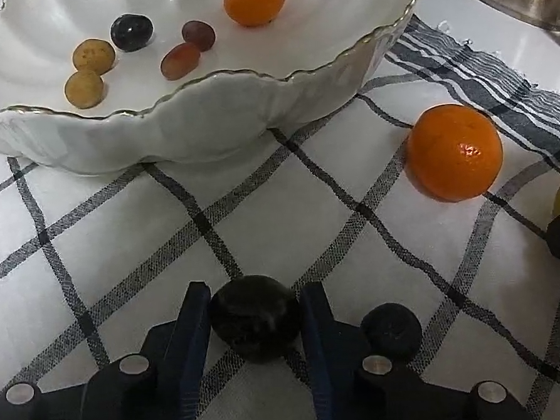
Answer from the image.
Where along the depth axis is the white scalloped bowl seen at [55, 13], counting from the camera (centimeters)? Roughly 25.1 cm
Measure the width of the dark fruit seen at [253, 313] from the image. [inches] Roughly 1.1 in
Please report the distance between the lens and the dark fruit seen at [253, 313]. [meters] Roughly 0.111 m
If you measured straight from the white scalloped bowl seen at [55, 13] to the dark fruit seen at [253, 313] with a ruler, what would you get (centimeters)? Roughly 27.6 cm
